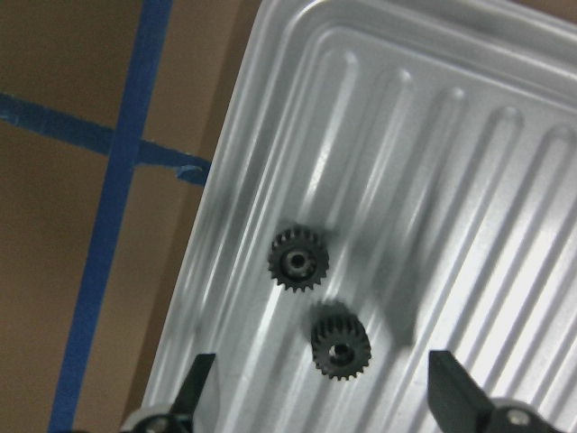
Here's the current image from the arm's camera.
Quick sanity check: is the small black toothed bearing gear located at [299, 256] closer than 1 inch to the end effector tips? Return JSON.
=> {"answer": false}
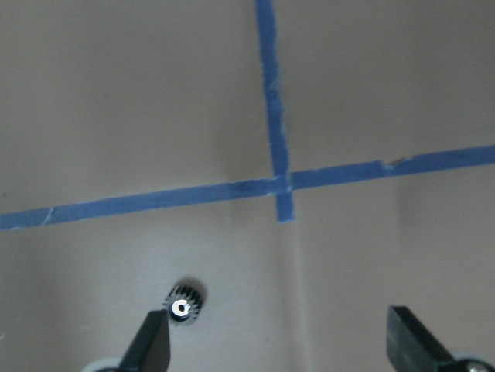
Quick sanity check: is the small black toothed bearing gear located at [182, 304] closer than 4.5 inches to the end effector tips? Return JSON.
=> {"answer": true}
